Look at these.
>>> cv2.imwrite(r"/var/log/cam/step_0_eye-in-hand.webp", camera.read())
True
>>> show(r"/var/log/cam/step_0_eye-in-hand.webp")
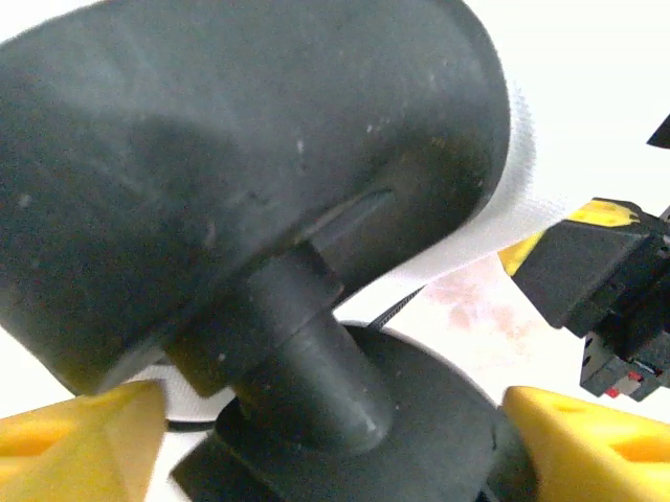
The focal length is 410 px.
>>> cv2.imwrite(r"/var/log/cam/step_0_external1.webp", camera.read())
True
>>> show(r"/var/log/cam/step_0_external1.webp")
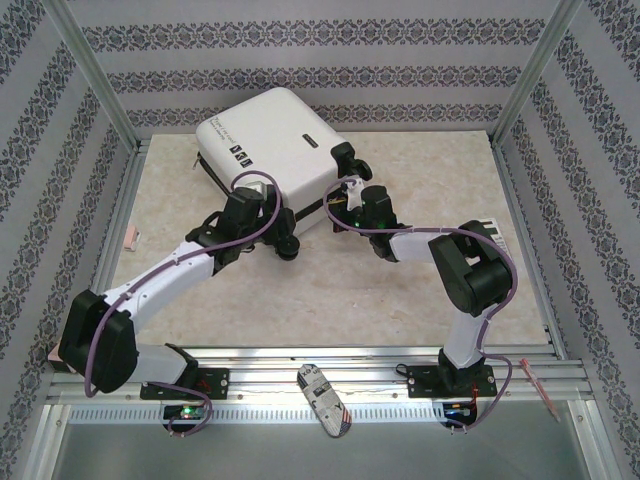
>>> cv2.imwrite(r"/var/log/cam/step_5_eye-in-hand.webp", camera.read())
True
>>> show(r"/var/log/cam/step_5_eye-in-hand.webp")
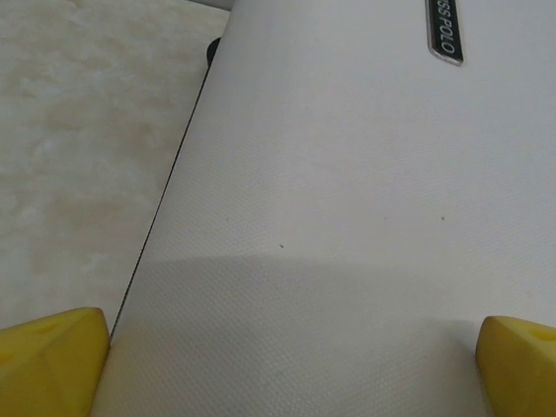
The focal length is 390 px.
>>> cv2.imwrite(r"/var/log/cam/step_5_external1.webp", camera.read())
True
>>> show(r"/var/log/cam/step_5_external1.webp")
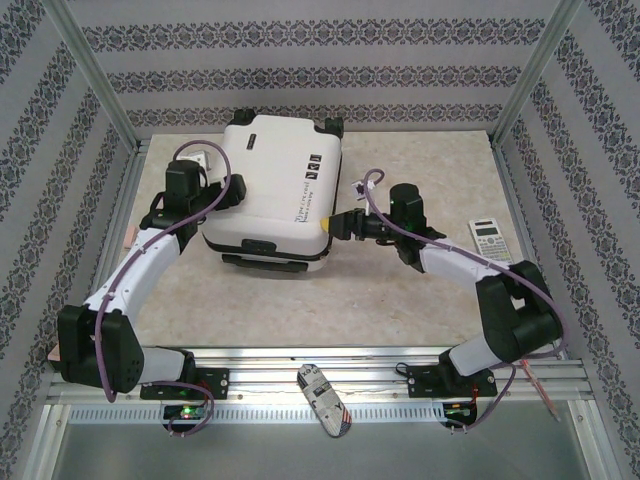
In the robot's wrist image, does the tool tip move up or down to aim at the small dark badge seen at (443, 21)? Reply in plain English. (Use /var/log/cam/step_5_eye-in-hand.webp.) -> For the jaws to point directly at the small dark badge seen at (443, 21), the camera frame direction is up.
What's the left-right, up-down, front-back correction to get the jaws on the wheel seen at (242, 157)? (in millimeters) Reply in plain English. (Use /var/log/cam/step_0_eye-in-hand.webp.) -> Relative to the jaws and in their own frame, the wheel seen at (242, 157) is 12 mm left, 60 mm up and 16 mm back.
